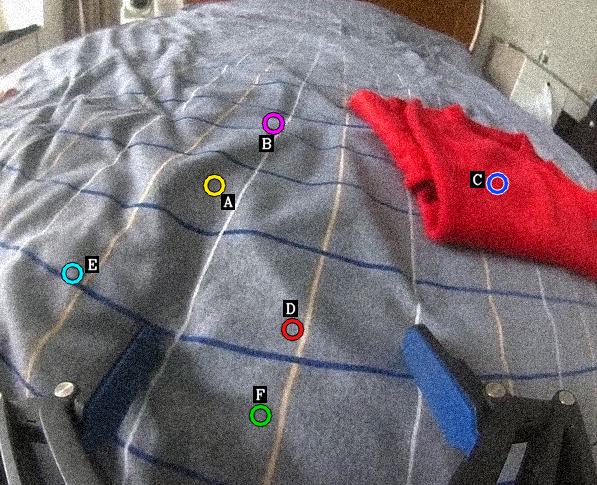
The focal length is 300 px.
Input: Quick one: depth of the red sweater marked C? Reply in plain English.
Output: Judging by eye, the red sweater marked C is 7.0 inches from the camera.
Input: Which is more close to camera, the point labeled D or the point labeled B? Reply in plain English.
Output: The point labeled D and the point labeled B differ in depth, and the closer of them is the point labeled D.
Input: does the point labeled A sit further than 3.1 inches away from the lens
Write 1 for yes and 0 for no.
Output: 1
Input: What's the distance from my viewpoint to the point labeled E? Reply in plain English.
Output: From the lens, the point labeled E is about 3.9 inches away.
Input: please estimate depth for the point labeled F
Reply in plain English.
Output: In camera coordinates, the point labeled F has a depth of 3.3 inches.
